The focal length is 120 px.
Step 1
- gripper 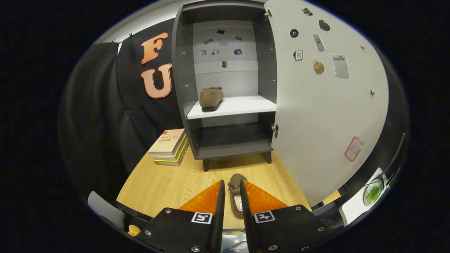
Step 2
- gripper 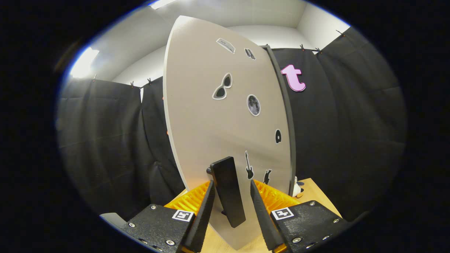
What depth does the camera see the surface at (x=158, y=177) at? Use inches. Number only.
35.8
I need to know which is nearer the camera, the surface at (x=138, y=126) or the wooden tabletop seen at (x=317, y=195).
wooden tabletop seen at (x=317, y=195)
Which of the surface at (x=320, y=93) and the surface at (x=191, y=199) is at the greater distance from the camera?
surface at (x=320, y=93)
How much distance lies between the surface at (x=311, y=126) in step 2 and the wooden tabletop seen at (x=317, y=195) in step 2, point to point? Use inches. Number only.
23.8
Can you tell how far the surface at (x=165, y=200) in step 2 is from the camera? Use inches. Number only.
33.1
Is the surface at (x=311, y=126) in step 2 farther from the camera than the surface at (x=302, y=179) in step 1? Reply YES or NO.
YES.
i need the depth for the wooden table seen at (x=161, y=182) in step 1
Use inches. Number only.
17.7
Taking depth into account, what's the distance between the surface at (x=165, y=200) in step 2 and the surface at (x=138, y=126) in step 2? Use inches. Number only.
33.2
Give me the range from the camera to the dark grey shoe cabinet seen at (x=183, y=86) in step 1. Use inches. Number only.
14.4
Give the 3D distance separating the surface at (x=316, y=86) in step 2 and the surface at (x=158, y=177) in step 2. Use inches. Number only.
65.2
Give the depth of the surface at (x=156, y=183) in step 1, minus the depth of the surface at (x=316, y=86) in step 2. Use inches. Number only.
-11.9
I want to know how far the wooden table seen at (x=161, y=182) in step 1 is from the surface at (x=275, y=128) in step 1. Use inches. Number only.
22.1
